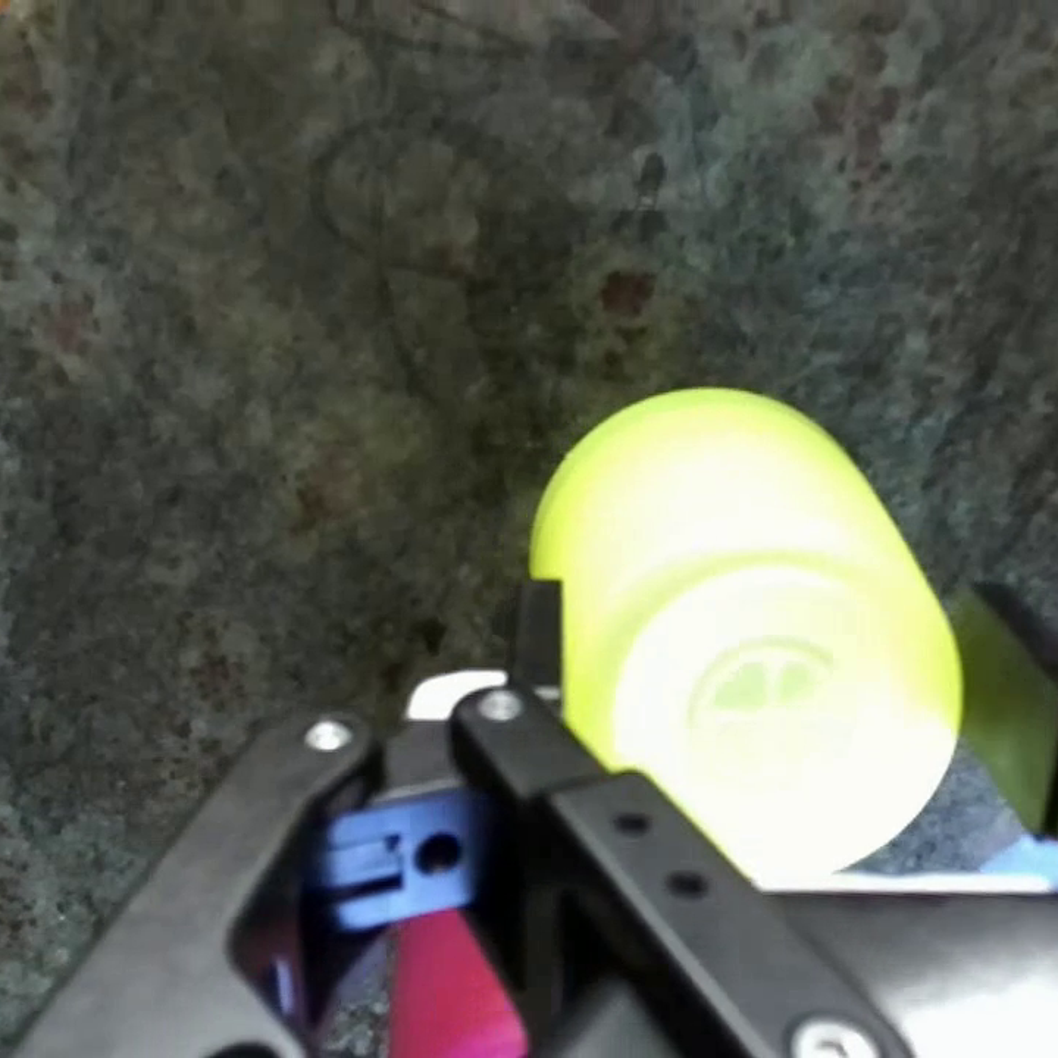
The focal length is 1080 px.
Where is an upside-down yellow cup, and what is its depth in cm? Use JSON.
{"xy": [778, 720], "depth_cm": 15.3}
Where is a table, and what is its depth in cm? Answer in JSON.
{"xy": [199, 441], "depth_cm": 23.0}
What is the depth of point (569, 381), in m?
0.226
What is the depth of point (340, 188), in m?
0.217
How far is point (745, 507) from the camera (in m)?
0.159
